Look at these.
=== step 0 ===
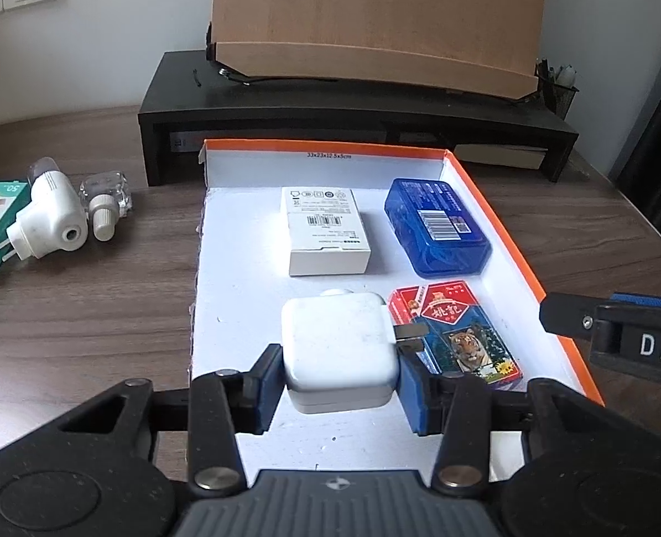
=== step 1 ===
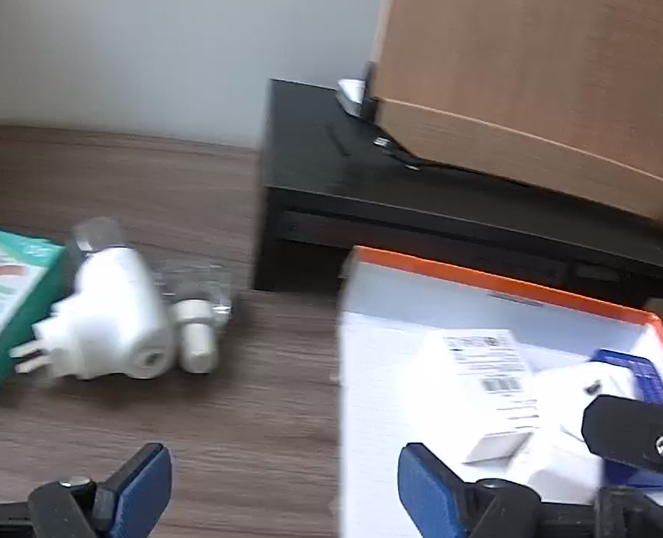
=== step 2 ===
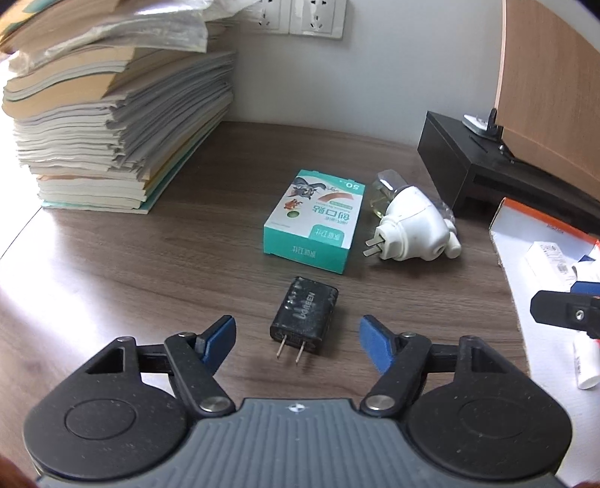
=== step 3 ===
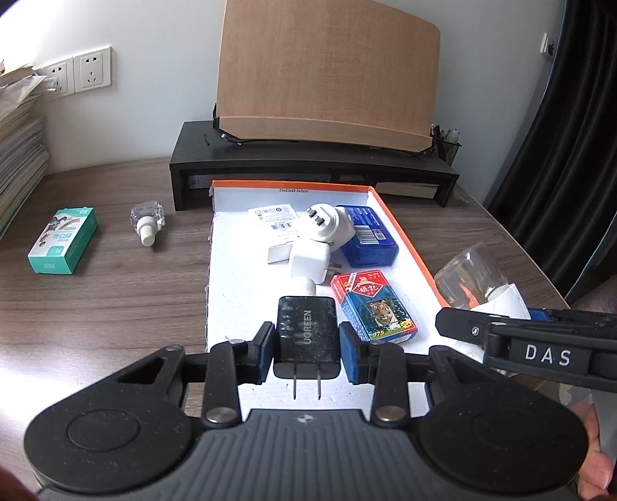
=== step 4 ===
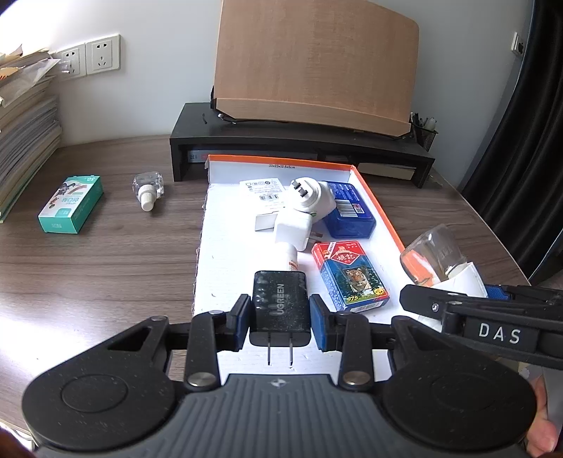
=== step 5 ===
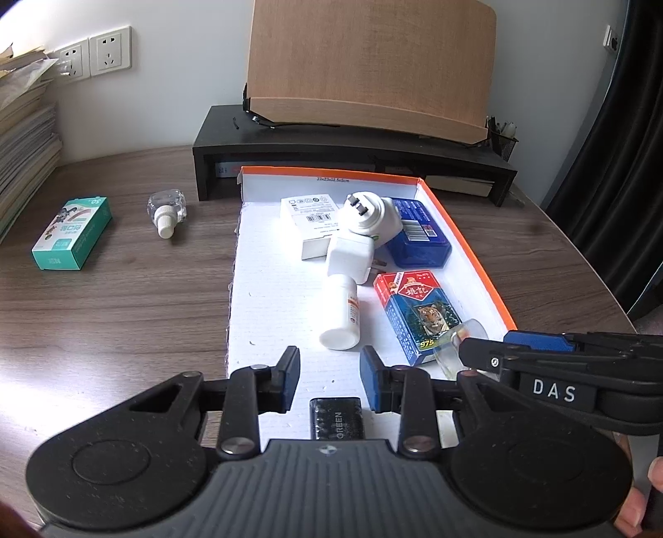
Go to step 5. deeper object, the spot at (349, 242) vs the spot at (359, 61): spot at (359, 61)
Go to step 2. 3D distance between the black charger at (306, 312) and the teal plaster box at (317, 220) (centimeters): 8.3
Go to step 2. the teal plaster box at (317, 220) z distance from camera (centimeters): 22.9
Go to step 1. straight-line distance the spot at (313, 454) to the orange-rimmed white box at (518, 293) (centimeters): 17.3
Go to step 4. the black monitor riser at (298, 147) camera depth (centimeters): 39.7
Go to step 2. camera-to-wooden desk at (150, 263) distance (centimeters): 22.5
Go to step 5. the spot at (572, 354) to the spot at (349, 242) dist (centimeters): 20.7
